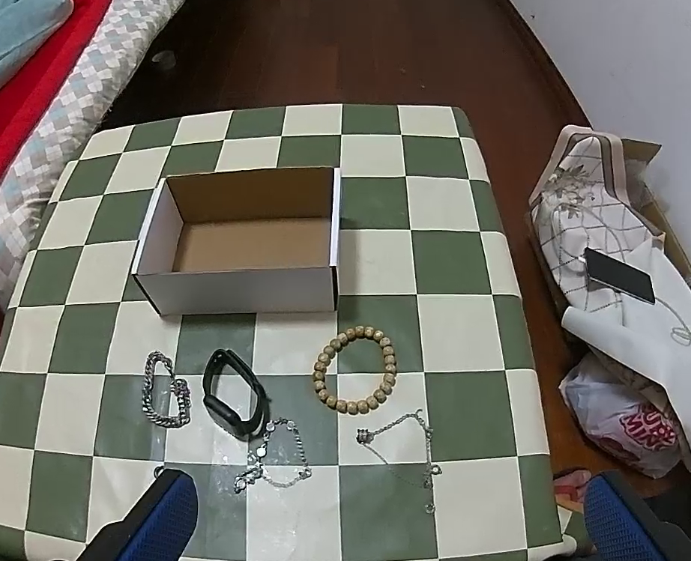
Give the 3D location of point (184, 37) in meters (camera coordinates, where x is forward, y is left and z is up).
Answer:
(1.634, 0.672, 1.009)

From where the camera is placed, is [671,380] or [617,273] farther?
[617,273]

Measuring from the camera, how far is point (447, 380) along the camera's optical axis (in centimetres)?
38.6

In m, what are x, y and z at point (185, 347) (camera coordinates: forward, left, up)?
(0.407, 0.149, -0.058)

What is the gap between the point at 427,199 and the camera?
1.647 ft

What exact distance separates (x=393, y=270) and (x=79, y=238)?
0.370m

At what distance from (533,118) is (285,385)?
1.279m

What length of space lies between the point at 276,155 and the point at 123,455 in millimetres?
374

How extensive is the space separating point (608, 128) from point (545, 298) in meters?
0.570

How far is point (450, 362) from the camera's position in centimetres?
39.6

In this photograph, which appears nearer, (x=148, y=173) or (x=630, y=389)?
(x=148, y=173)

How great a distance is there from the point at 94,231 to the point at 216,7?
180.6 centimetres

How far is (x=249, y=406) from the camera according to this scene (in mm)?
376

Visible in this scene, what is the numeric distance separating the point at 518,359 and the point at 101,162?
22.57 inches

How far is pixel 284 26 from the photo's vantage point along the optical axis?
5.379ft

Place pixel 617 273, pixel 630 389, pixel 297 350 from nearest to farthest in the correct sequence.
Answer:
1. pixel 297 350
2. pixel 630 389
3. pixel 617 273

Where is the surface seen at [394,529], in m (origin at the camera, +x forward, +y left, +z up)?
(0.317, -0.035, -0.190)

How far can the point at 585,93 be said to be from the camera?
1190mm

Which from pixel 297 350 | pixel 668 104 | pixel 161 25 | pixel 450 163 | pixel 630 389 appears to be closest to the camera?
pixel 297 350

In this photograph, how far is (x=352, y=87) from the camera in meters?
1.370

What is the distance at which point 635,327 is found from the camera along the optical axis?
0.651 m

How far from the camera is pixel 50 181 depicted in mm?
580

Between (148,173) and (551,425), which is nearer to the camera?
(148,173)
